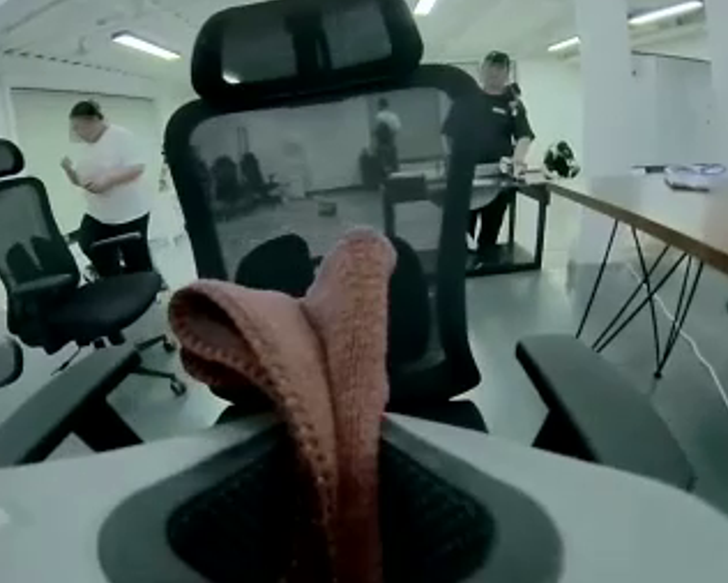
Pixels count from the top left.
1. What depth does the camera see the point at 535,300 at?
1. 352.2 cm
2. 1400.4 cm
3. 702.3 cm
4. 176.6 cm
4
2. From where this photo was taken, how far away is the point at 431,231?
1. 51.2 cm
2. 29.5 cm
1
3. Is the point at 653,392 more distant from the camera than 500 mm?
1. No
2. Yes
2
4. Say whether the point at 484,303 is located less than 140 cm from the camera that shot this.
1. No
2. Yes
1
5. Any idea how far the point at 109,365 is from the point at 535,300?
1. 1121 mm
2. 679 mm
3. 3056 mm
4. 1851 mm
4
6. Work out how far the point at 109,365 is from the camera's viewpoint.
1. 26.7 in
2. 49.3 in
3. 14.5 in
3
